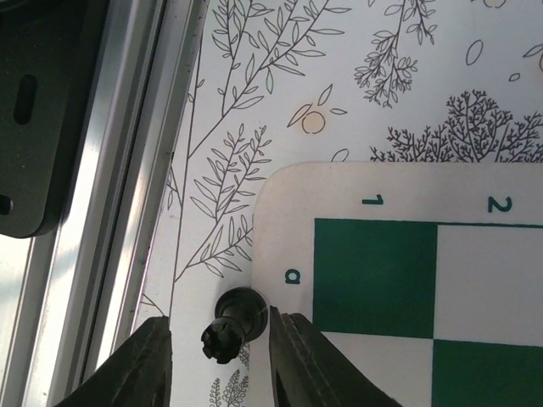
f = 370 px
how much do i slide the jaws over and up or down so they're lined up on the black base plate at (10, 146)
Tell me briefly. Just 7.2 cm left and 3.9 cm up.
Which ways, and how much each, should the gripper shift so its fingertips land on the board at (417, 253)? Answer in a sentence. I'd say 6.0 cm right, 0.9 cm up and 2.7 cm forward.
How far forward, along the gripper's axis, is the black base plate at (10, 146) from the tips of the jaws? Tell me briefly. 4.2 cm more.
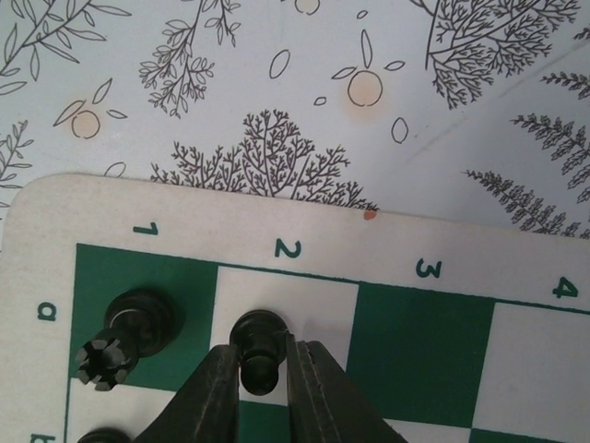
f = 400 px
how much do i slide the jaws over and up or down so they're lined up on the board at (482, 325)
Tell me briefly. Just 5.7 cm right and 0.2 cm up.
How far forward, along the gripper's axis, is the board from the tips of the jaws? Tell me briefly. 1.4 cm more.
